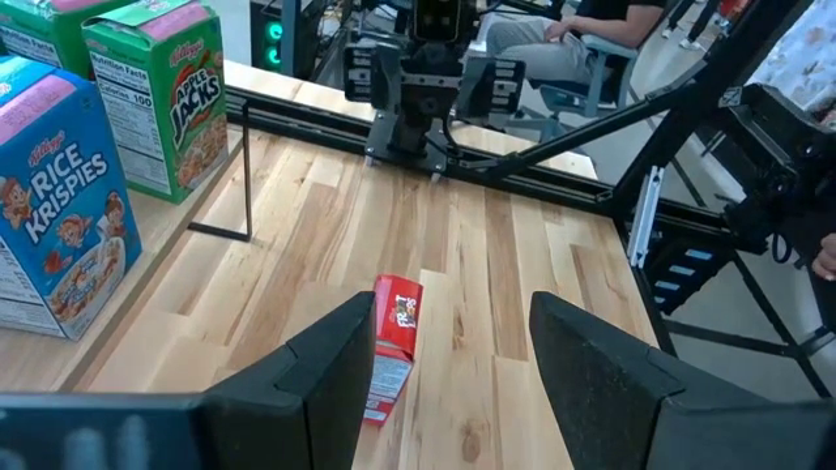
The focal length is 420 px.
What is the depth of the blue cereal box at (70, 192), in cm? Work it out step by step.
Physical size ≈ 13.5 cm
Opposite edges: (70, 75), (70, 337)
Size in pixels = 337 - 75 = 262 px
Distance from the camera = focal length * physical size / size in pixels = 420 * 13.5 / 262 = 21.6 cm
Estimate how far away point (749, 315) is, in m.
2.010
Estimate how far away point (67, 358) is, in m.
0.224
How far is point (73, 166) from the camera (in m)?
0.197
